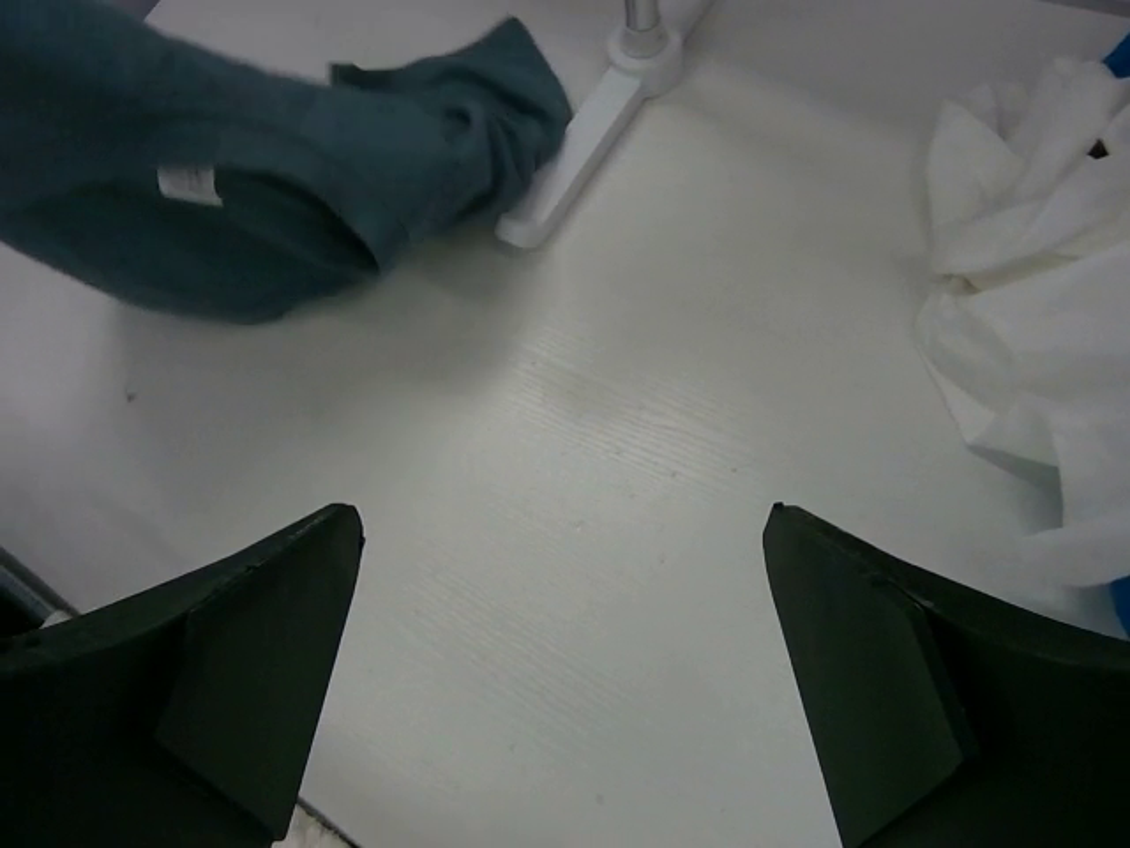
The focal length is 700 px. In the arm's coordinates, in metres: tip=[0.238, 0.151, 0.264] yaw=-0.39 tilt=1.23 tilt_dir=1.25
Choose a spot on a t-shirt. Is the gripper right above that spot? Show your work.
T-shirt: at (230, 159)
Going straight down, the gripper lands at: (654, 626)
Error right in the picture ≈ -0.200 m
Error up in the picture ≈ 0.226 m
Picture right, in the arm's axes = (cos(yaw), sin(yaw)) = (cos(-0.39), sin(-0.39)) = (0.925, -0.380)
Picture up, in the arm's axes = (-sin(yaw), cos(yaw)) = (0.380, 0.925)
Move = error right * picture right + error up * picture up = -0.200 * (0.925, -0.380) + 0.226 * (0.380, 0.925) = (-0.099, 0.285) m
New position = tip + move = (0.238, 0.151) + (-0.099, 0.285) = (0.139, 0.436) m
Distance to move = sqrt((-0.099)^2 + 0.285^2) = 0.302 m
Lined up (within 0.02 m)? 0.302 >= 0.02, so no
